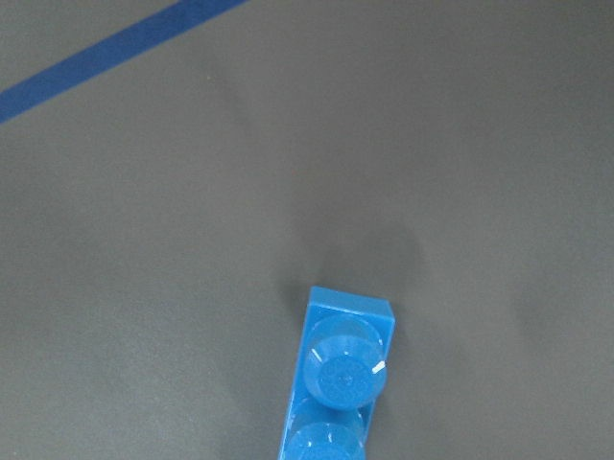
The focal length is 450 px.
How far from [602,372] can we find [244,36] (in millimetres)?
190

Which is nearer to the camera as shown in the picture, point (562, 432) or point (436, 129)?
point (436, 129)

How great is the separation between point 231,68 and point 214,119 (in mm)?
19

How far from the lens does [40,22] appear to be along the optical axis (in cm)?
16.1

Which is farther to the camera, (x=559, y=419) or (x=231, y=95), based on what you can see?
(x=559, y=419)

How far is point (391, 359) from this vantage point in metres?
0.182

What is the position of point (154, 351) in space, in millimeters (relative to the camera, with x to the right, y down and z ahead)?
(-64, 50, 187)

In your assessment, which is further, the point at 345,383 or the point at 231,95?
the point at 231,95

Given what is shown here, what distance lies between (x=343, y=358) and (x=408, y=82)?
98 mm

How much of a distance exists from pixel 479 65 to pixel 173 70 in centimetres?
10.9

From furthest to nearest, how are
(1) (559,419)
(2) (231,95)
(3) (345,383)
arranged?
(1) (559,419), (2) (231,95), (3) (345,383)

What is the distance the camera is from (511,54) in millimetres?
155

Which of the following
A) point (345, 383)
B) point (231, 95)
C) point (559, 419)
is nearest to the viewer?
point (345, 383)

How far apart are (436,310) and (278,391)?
0.240ft

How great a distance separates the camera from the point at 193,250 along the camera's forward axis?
17.6 centimetres

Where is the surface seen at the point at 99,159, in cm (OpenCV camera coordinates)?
(-8.0, -2.8, 17.1)

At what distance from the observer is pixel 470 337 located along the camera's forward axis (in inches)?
7.00

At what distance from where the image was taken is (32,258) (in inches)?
7.13

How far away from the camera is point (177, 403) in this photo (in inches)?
7.54

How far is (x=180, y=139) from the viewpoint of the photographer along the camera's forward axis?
167 millimetres

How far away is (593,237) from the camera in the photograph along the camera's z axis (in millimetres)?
167

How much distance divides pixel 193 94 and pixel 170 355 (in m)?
0.106

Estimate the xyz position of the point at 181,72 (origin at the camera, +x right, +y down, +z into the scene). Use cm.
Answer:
(-4.6, -5.8, 16.2)
